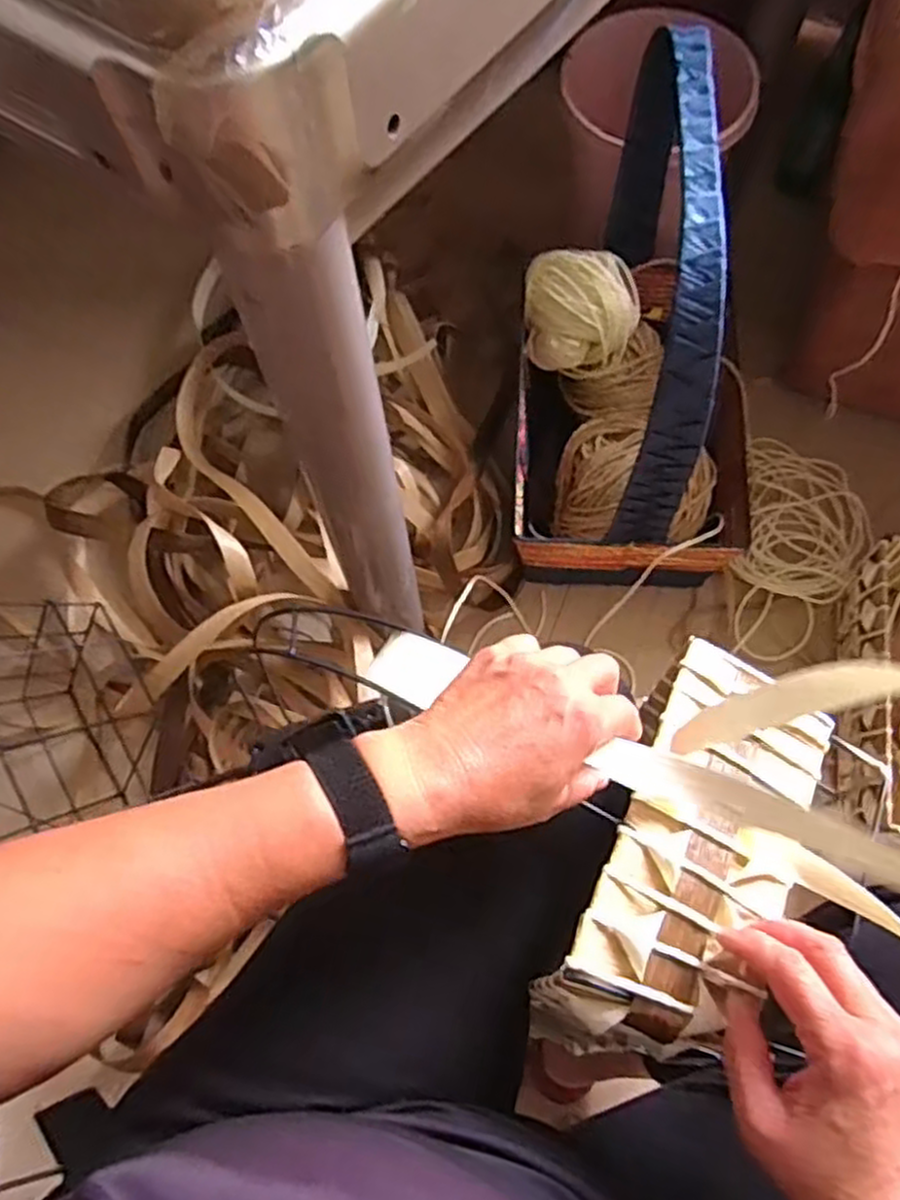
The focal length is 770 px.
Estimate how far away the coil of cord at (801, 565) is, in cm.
100.8
